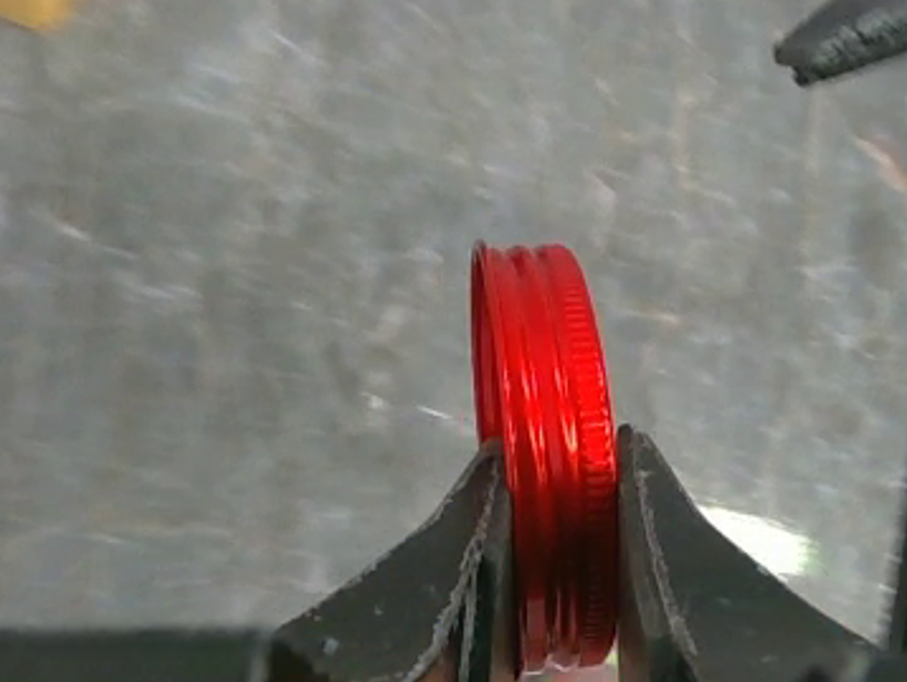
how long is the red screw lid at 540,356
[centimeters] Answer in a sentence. The real-world length of the red screw lid at 540,356 comes to approximately 5.5 cm.
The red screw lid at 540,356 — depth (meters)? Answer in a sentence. The estimated depth of the red screw lid at 540,356 from the camera is 0.123 m.
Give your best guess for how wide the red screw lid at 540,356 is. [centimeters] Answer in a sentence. To fit around the red screw lid at 540,356, the fingers should spread 1.3 cm.
